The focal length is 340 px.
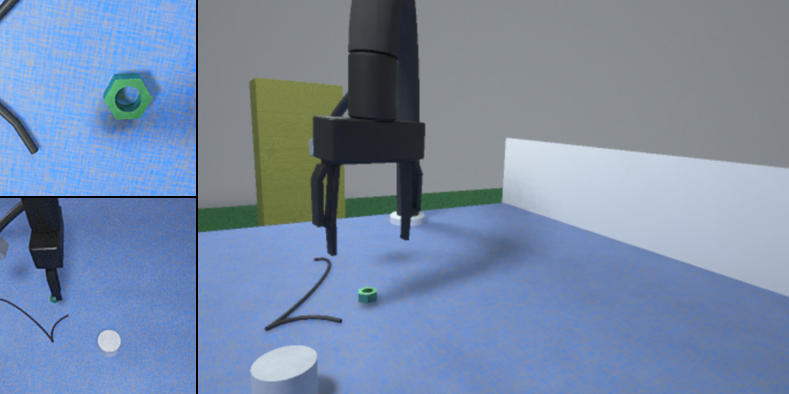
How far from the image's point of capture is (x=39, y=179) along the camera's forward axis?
24.1cm

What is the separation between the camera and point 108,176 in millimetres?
241

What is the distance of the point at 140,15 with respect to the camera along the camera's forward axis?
20.7 cm

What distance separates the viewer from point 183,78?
219 millimetres

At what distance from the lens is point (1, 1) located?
20.3 cm

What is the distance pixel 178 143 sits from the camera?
23.4 cm
